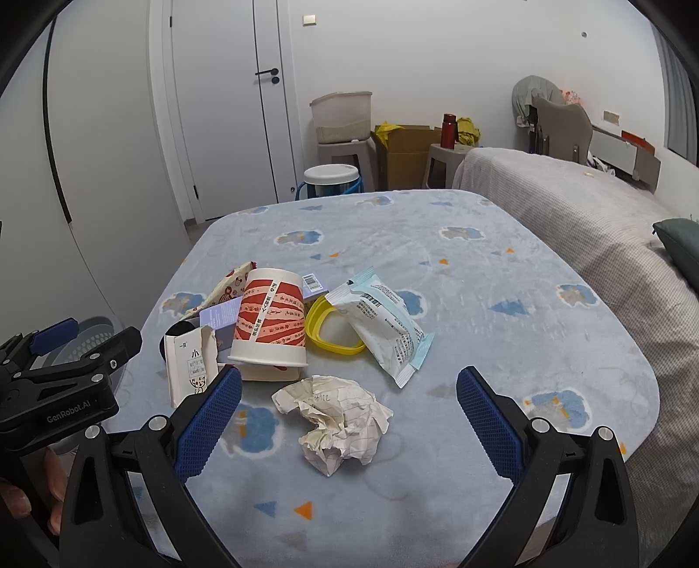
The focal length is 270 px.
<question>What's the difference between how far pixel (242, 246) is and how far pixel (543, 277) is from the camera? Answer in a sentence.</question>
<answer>Along the depth axis, pixel (242, 246) lies beyond pixel (543, 277) by 13.3 centimetres.</answer>
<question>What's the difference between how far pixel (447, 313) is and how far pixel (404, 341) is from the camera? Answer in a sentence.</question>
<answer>Along the depth axis, pixel (447, 313) lies beyond pixel (404, 341) by 6.7 centimetres.</answer>
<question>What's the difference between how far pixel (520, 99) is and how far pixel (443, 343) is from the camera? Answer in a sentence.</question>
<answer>Along the depth axis, pixel (520, 99) lies beyond pixel (443, 343) by 98.3 centimetres.</answer>
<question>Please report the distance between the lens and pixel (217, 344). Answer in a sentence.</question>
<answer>From the viewpoint of this photo, pixel (217, 344) is 26.7 centimetres away.</answer>
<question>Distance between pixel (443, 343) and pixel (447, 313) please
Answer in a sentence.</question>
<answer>The vector from pixel (443, 343) to pixel (447, 313) has a length of 4.6 centimetres.</answer>
